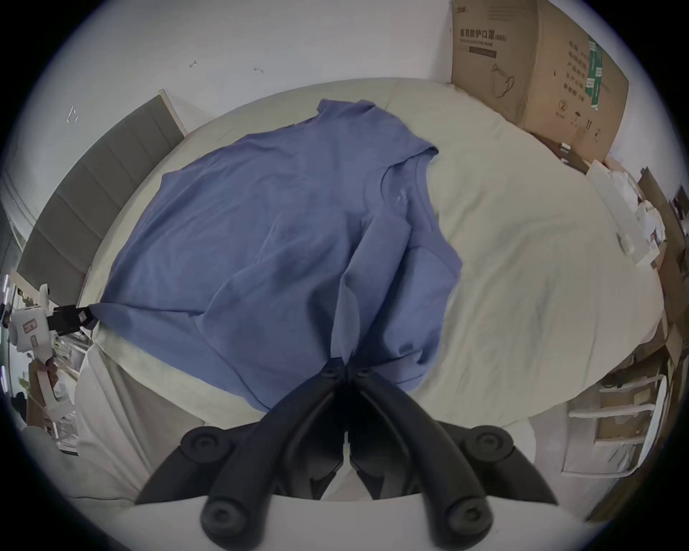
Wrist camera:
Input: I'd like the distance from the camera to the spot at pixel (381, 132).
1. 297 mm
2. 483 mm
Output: 1
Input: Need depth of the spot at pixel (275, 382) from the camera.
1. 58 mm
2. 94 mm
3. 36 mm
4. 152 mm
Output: 4
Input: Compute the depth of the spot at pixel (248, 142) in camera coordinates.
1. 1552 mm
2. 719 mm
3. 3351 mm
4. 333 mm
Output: 4
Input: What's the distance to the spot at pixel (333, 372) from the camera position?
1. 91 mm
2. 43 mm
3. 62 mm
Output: 1
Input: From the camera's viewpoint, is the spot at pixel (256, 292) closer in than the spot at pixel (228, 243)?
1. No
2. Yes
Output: 2
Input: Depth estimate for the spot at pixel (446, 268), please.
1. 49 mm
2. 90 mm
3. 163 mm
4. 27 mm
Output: 3
